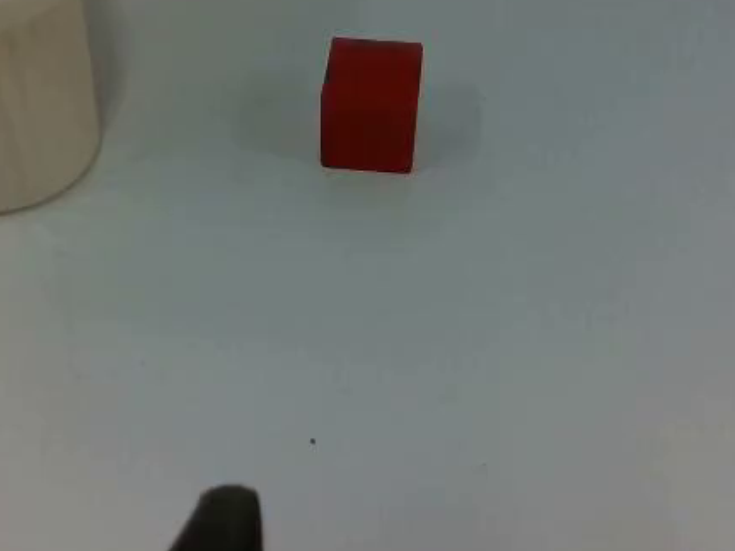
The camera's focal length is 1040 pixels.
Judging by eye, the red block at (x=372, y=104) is 51.3 cm from the camera.
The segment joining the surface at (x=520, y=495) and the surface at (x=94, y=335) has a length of 20.3 cm.
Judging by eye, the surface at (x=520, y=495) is 42.7 cm from the camera.
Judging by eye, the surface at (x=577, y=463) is 43.8 cm from the camera.
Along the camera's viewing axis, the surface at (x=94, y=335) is 47.3 cm out.
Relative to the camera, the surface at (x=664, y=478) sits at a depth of 43.5 cm.
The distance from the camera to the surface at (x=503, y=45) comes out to 62.2 cm.
